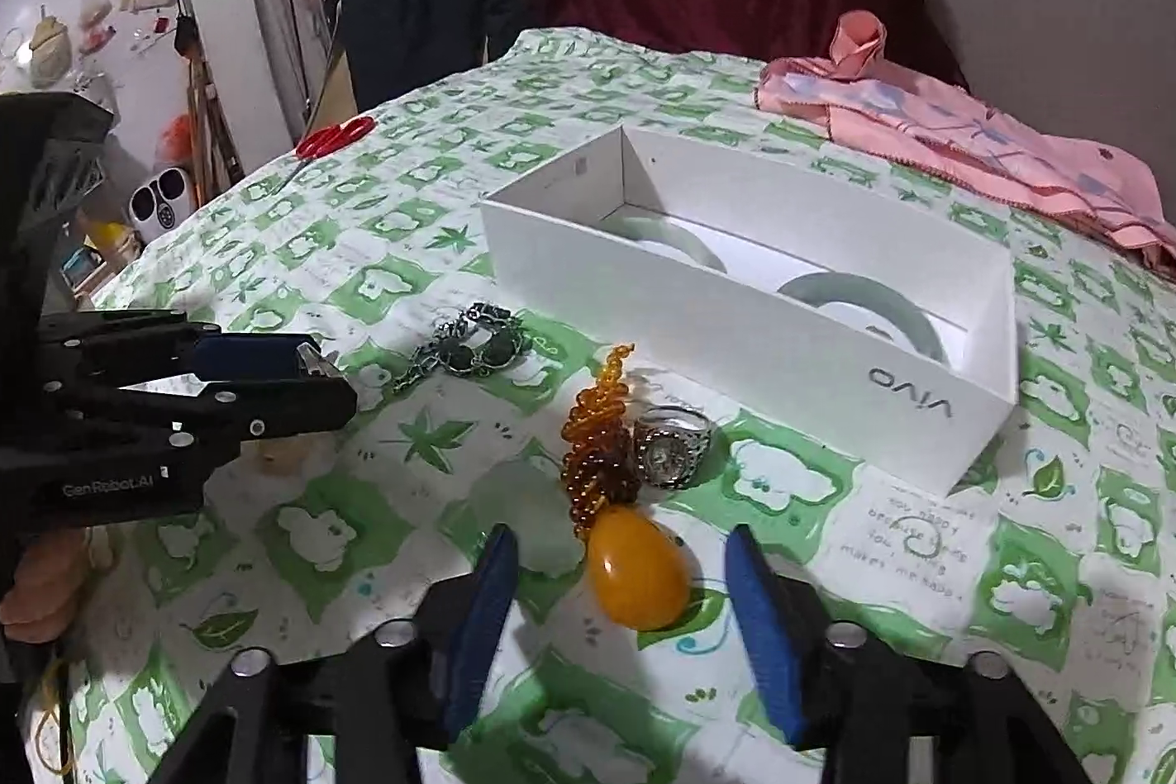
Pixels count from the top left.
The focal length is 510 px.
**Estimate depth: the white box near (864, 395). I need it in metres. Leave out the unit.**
0.129

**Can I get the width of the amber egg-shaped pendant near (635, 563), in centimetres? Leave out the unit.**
2.3

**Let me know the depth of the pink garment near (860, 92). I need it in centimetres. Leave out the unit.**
35.5

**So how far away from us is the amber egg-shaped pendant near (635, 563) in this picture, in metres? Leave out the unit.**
0.113

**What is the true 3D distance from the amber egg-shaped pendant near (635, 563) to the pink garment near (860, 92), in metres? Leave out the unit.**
0.459

